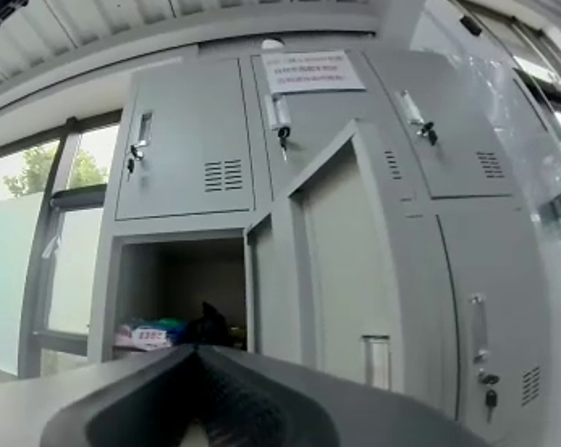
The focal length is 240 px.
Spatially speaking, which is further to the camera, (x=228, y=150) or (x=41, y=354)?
(x=41, y=354)

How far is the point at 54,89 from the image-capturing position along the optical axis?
1.025 meters

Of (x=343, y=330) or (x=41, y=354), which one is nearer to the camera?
(x=343, y=330)

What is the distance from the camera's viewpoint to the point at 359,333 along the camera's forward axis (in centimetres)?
18.6

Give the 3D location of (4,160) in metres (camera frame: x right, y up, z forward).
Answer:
(-2.194, 0.544, 1.135)

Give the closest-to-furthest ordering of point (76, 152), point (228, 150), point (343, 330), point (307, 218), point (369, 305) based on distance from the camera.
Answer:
1. point (369, 305)
2. point (343, 330)
3. point (307, 218)
4. point (228, 150)
5. point (76, 152)

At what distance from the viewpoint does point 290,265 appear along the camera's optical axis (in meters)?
0.260

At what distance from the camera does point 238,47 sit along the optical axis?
124.0cm

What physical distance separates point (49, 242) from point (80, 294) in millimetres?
388

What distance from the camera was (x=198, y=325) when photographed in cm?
41.3

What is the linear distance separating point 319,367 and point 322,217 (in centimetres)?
14.0

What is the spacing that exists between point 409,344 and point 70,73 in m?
1.944

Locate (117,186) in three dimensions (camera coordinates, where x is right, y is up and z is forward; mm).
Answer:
(-310, 74, 397)

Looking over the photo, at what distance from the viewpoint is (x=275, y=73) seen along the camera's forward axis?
52.3 centimetres

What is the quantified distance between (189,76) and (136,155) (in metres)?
0.261

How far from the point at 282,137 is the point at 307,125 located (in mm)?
80

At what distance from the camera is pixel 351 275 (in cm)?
20.3

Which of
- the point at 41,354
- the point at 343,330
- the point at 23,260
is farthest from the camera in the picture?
the point at 23,260

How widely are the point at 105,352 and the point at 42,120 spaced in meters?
1.909

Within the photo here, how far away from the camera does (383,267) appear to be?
0.160 meters

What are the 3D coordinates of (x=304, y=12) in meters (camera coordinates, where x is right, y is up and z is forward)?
(0.224, 1.234, 1.226)

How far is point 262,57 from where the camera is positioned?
1.781 feet

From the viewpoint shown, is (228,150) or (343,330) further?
(228,150)
